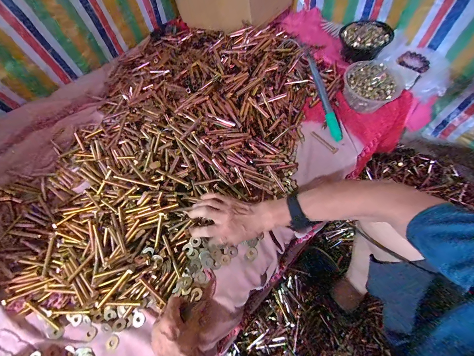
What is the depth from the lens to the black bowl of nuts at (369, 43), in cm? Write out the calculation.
Edge pixels: (338, 36), (394, 36)
Real size across the line of sight ≈ 19.0 cm
Size in pixels = 394 - 338 = 56 px
Focal length ≈ 220 px
Depth = focal length × real size / size in pixels = 220 × 19.0 / 56 = 74.6 cm
